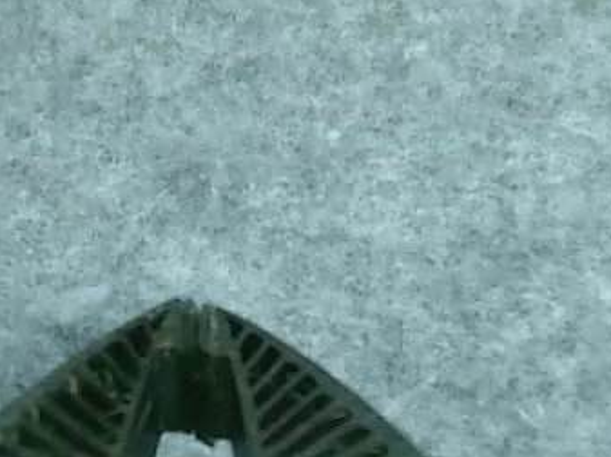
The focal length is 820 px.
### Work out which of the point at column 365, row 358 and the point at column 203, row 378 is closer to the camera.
point at column 203, row 378

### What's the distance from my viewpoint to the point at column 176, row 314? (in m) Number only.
0.124

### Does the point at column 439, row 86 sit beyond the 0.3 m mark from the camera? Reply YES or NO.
NO

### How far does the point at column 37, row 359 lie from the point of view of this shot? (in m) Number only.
0.146

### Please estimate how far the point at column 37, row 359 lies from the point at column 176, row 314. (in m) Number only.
0.037

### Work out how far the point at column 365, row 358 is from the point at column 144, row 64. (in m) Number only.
0.071

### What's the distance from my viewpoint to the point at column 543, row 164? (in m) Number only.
0.160

